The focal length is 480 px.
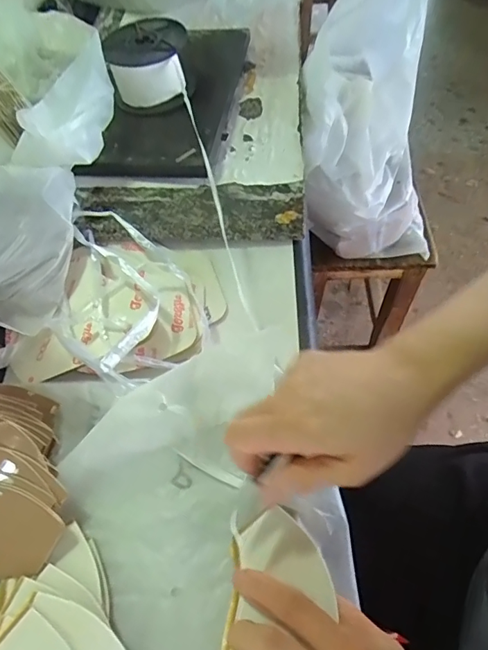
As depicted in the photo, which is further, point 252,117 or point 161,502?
point 252,117

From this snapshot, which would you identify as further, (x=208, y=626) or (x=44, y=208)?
(x=44, y=208)

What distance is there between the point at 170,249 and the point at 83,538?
27.7 cm

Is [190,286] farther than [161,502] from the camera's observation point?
Yes

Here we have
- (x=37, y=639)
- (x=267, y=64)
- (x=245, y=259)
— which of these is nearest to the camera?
(x=37, y=639)

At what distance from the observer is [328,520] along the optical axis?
32.0 cm

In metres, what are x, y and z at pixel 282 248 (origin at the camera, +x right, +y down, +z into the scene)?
(0.039, -0.077, 0.477)

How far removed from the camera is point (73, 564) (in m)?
0.304

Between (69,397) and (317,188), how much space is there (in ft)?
1.448

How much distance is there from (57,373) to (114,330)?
61 mm

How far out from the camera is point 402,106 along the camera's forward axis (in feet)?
2.086

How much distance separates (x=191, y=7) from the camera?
2.211ft

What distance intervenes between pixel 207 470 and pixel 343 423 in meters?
0.122

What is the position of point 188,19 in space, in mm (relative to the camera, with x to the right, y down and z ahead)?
(-82, -447, 696)

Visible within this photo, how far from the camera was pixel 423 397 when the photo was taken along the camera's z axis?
26.9 cm

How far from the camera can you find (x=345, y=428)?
25.9 cm

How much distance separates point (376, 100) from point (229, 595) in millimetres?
585

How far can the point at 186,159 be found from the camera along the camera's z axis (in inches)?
19.07

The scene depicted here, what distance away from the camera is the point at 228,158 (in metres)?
0.522

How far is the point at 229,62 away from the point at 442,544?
0.601 meters

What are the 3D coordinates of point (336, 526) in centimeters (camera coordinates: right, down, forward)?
(6.2, 13.5, 31.9)

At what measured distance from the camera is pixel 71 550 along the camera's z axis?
0.311m

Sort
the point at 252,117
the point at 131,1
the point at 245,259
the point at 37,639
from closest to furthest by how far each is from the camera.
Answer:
the point at 37,639 < the point at 245,259 < the point at 252,117 < the point at 131,1
